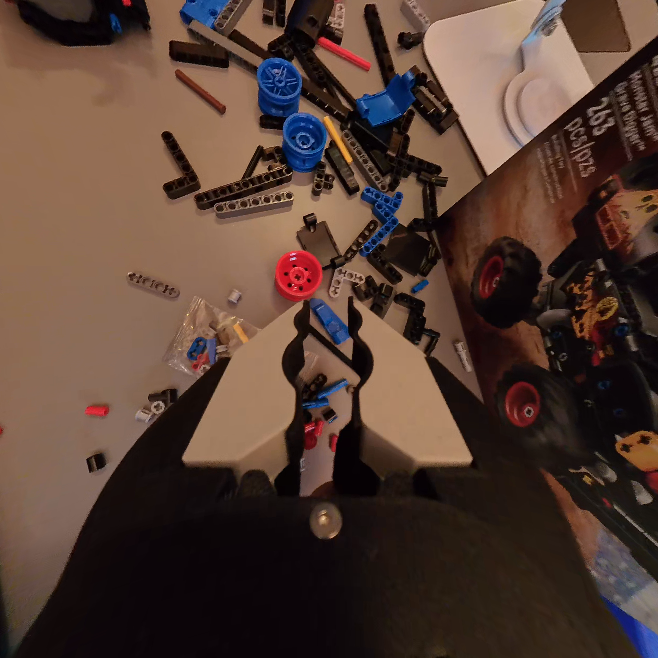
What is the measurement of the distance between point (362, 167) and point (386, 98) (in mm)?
61

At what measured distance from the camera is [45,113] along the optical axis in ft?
0.574

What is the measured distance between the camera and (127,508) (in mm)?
54

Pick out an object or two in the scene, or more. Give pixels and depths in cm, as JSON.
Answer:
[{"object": "plastic bag", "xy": [210, 331], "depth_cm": 18.2}, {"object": "red wheel hub", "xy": [298, 279], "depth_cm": 19.2}]

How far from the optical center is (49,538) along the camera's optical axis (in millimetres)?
153

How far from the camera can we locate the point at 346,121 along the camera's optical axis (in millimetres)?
217

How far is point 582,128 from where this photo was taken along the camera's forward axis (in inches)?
4.80

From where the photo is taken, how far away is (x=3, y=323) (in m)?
0.159

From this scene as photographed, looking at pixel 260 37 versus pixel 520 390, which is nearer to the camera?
pixel 520 390

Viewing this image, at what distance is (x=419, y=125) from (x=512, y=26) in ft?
0.502

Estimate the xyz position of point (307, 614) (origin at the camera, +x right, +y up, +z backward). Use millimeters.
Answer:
(-3, -41, -39)

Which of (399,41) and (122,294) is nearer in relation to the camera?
(122,294)

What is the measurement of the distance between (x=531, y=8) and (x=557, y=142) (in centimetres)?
27.7

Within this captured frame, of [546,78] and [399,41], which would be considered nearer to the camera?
[399,41]

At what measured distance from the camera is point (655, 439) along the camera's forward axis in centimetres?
12.1

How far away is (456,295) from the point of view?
220 mm

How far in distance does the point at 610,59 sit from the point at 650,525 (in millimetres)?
438

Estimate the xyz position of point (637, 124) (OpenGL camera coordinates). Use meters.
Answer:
(0.118, 0.078, -0.106)
